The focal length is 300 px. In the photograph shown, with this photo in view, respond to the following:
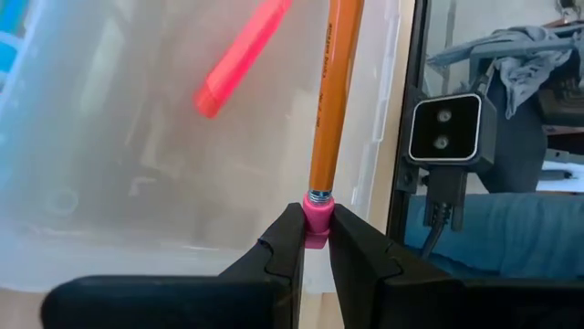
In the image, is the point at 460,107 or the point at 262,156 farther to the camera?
the point at 460,107

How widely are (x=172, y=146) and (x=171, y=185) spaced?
1.7 cm

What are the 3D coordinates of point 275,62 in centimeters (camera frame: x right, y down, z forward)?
(-1.0, -5.7, 16.1)

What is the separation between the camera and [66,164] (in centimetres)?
10.7

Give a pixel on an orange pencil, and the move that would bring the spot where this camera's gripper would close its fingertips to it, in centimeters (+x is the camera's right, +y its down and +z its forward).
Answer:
(335, 101), offset (0.1, -3.7, -2.8)

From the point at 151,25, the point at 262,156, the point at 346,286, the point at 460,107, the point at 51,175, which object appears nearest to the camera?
the point at 346,286

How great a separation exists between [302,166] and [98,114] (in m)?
0.10

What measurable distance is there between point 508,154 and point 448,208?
1.03m

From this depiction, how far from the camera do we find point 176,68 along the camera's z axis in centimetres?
13.1

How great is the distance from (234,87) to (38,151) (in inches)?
3.13

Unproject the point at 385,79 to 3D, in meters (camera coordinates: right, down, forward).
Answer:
(0.065, -0.062, 0.210)

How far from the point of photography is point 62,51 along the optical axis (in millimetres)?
107

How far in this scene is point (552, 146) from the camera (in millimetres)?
1245

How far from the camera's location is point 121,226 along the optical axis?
117 mm

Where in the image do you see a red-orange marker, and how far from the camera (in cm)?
(239, 57), 13.9 cm

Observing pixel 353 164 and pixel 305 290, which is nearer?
pixel 305 290

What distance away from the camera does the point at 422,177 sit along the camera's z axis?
0.22 m

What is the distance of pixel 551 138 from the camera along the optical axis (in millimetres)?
1254

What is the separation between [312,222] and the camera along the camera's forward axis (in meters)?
0.10
